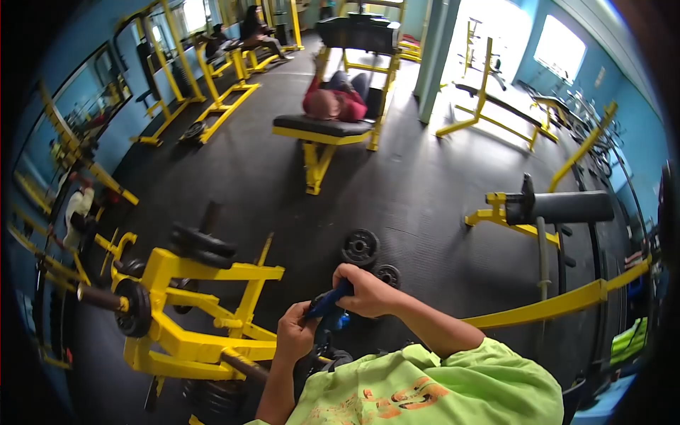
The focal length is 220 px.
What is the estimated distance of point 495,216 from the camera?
1311 millimetres

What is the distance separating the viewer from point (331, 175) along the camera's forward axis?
171.9 cm

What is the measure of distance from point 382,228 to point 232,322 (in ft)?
3.664

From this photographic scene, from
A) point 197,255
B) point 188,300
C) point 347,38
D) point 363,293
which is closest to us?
point 363,293

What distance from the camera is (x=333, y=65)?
1767mm

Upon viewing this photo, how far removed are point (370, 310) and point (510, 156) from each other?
97.95 inches

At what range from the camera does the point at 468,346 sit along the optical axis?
0.277 m

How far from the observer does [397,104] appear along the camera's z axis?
2.237 metres

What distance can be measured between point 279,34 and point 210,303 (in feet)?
12.909

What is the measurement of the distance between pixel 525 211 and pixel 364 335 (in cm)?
171.3

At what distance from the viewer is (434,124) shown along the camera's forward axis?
2.040 metres

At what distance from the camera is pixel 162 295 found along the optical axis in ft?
1.308

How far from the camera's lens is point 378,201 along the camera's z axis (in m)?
1.642

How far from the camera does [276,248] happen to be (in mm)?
1569

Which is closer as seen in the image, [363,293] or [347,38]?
[363,293]

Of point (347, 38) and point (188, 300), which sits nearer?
point (188, 300)

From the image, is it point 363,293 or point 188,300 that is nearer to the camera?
point 363,293

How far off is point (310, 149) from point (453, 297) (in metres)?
1.439

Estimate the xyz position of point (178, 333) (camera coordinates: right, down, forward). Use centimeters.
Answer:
(-37.3, 27.0, 33.7)

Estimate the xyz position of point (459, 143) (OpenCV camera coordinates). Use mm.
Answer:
(1191, -718, 1889)

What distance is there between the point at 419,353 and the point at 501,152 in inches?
91.20

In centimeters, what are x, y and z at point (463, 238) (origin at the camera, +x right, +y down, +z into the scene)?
(94.7, 17.9, 151.0)

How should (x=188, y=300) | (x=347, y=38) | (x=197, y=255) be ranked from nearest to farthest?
1. (x=197, y=255)
2. (x=188, y=300)
3. (x=347, y=38)
